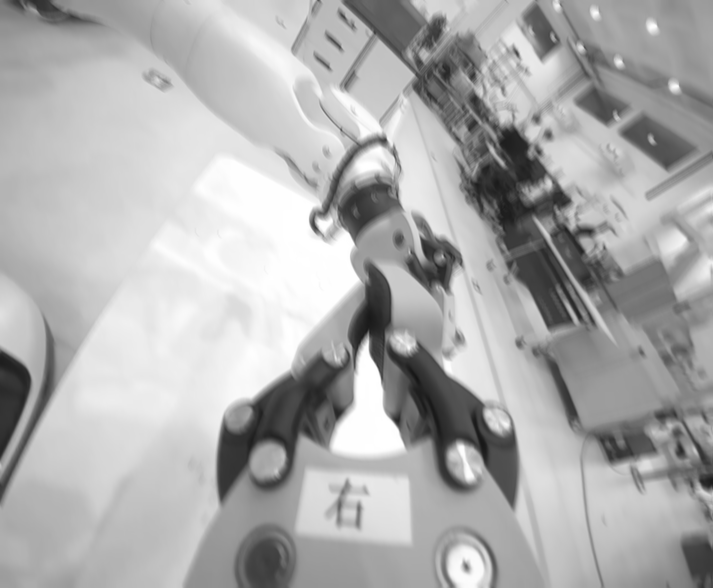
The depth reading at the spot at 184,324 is 0.3m.
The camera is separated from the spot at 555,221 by 3.8m.
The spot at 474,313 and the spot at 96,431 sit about 2.7m from each other.
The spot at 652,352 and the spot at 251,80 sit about 3.5m from each other.
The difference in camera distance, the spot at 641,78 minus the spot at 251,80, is 4.7m.
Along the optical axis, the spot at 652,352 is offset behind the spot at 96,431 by 2.1m.
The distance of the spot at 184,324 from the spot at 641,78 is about 8.6m.
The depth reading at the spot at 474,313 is 2.6m.
